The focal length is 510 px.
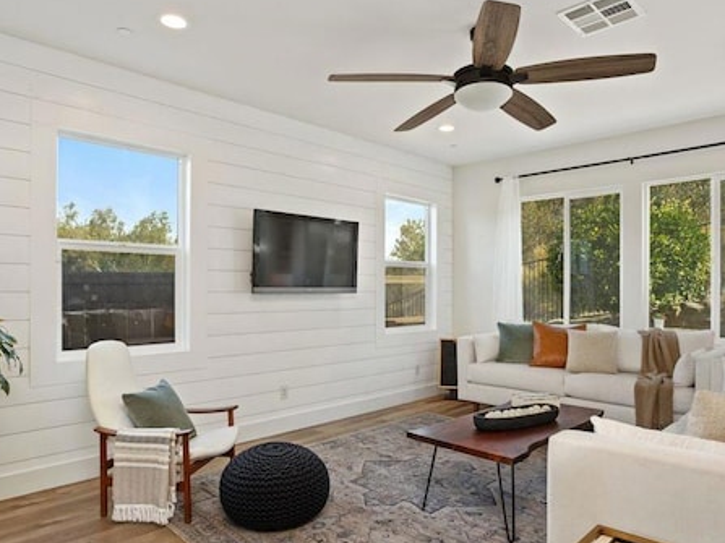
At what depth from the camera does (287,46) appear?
11.1 feet

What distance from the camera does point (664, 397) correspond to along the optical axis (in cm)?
365

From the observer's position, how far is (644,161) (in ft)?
16.3

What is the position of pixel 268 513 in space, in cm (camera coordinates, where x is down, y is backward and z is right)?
(128, -265, -49)

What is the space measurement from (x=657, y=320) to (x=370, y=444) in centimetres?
307

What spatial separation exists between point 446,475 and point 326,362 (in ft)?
6.19

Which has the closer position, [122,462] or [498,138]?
[122,462]

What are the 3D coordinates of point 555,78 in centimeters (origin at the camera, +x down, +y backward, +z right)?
(-105, -278, 106)

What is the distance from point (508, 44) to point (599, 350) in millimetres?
3013

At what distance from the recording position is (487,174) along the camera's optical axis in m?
6.18

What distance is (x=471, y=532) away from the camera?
260 centimetres

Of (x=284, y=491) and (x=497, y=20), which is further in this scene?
(x=284, y=491)

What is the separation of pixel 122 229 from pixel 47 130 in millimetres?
785

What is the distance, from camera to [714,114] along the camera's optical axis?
14.6 ft

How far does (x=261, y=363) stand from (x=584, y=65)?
3334 mm

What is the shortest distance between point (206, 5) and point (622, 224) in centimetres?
425

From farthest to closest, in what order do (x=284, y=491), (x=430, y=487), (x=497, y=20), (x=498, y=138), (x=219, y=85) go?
(x=498, y=138) > (x=219, y=85) > (x=430, y=487) > (x=284, y=491) > (x=497, y=20)

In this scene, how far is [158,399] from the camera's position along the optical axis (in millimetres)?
3136

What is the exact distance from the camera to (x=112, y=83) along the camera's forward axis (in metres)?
3.73

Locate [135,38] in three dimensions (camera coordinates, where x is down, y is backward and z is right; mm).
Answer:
(-1450, -3323, -1408)

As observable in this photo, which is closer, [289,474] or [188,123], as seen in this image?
[289,474]

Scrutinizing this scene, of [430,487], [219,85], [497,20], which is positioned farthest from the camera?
[219,85]

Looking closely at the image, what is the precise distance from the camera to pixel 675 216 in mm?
4802
